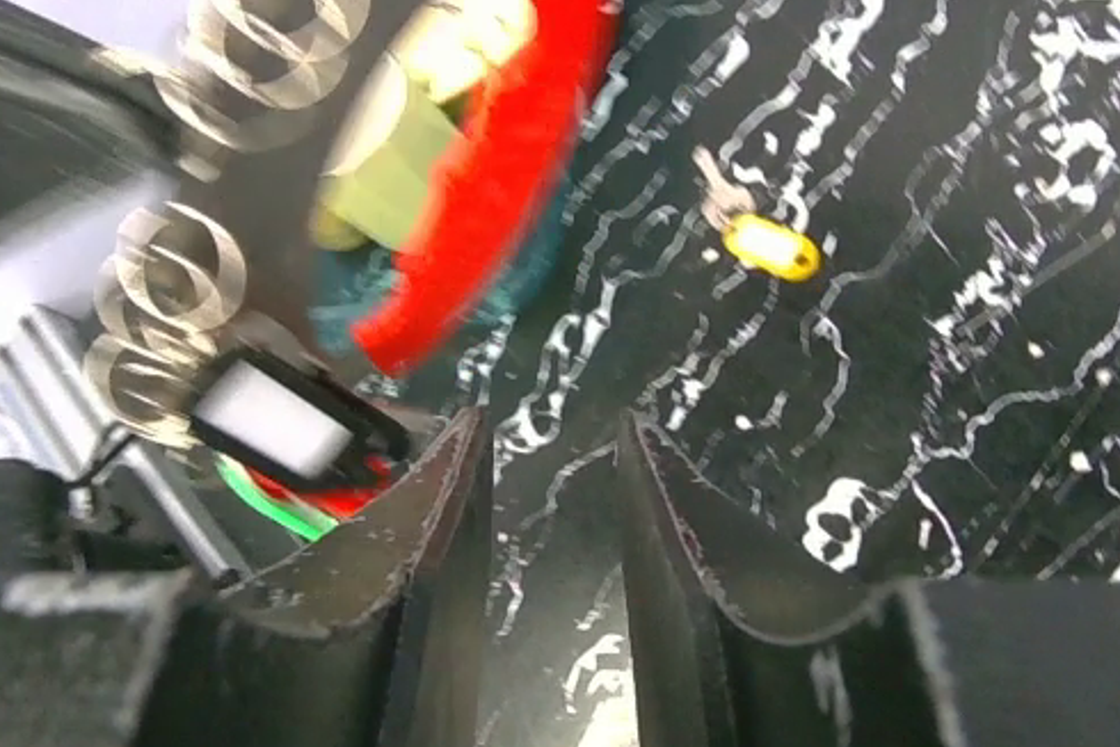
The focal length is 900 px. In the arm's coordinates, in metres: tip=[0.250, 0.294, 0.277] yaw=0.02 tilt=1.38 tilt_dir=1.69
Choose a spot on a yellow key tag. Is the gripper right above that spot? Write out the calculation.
Yellow key tag: pixel (766, 247)
Where the gripper would land: (861, 633)
Offset right in the picture ~ -0.015 m
Offset up in the picture ~ 0.179 m
Picture right, in the arm's axes = (cos(yaw), sin(yaw)) = (cos(0.02), sin(0.02)) = (1.000, 0.020)
Picture up, in the arm's axes = (-sin(yaw), cos(yaw)) = (-0.020, 1.000)
Move = offset right * picture right + offset up * picture up = -0.015 * (1.000, 0.020) + 0.179 * (-0.020, 1.000) = (-0.019, 0.179) m
New position = tip + move = (0.250, 0.294) + (-0.019, 0.179) = (0.231, 0.473) m
Distance to move = sqrt((-0.019)**2 + 0.179**2) = 0.180 m
Lined up (within 0.02 m)? 0.180 >= 0.02, so no
